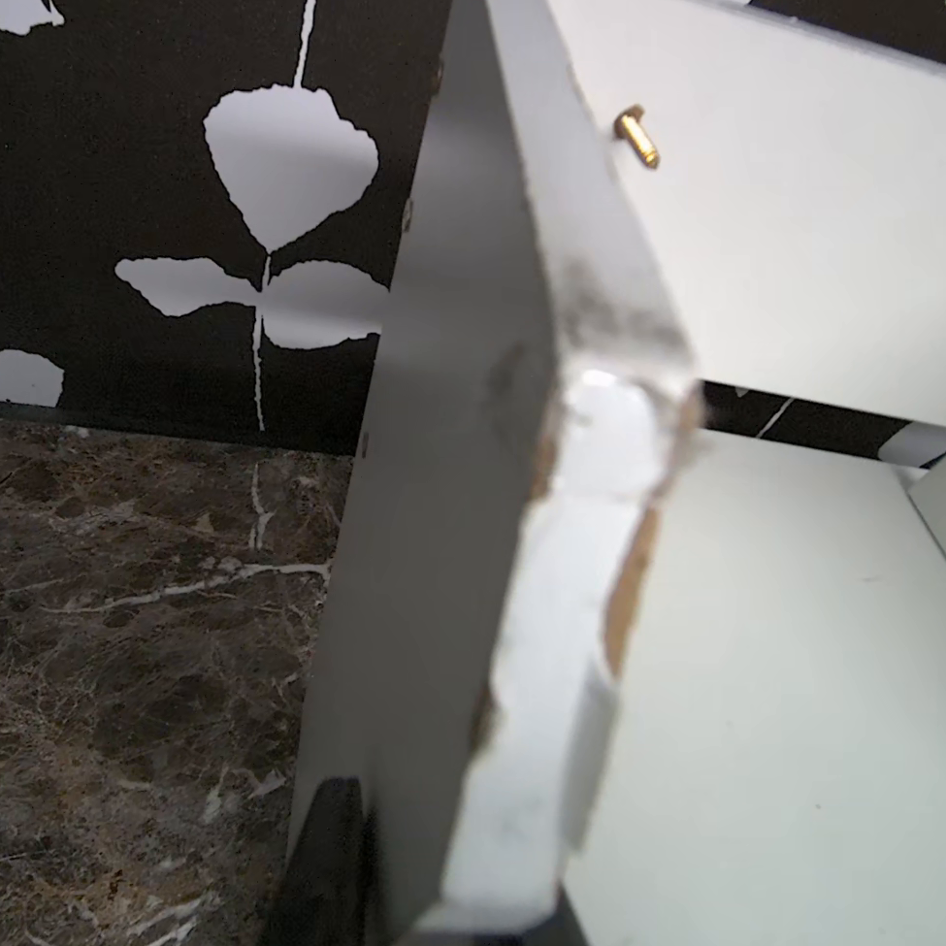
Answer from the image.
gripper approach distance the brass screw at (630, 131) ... 0.092 m.
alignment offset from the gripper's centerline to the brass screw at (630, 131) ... Right 0.045 m, up 0.080 m.
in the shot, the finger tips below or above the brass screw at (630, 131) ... Below.
